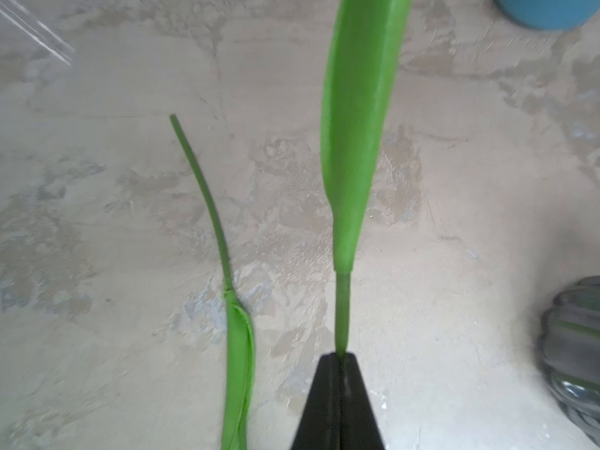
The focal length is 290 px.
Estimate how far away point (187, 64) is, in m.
0.269
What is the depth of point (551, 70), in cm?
25.7
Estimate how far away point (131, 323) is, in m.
0.220
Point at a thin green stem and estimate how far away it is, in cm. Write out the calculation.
Position in the image: (175, 121)
Edge pixels: (180, 124), (233, 287)
Span in pixels = sqrt((233 - 180)**2 + (287 - 124)**2) = 171 px
True span ~ 14.3 cm
Depth = focal length * true span / span in pixels = 290 * 14.3 / 171 = 24.3 cm
